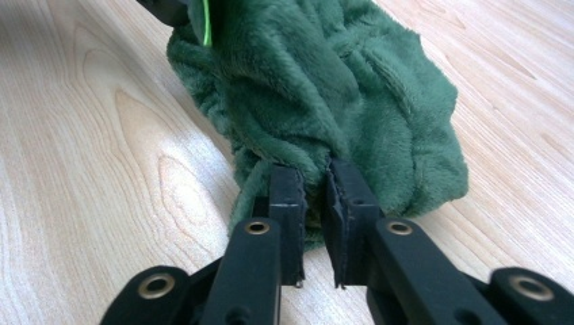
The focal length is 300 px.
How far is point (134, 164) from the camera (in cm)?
15.4
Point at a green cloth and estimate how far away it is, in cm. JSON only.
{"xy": [316, 84], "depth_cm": 9.9}
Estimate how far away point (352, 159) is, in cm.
11.3
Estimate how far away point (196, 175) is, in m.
0.156
